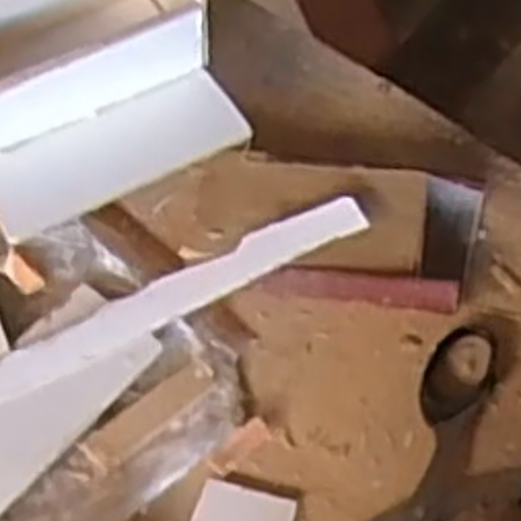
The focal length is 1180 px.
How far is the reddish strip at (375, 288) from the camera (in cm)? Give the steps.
Edge pixels: (270, 278), (461, 299)
Actual span ≈ 8.3 cm
Span in pixels = √((461 - 270)² + (299 - 278)²) = 192 px
Distance = focal length × actual span / span in pixels = 1180 × 8.3 / 192 = 51.0 cm
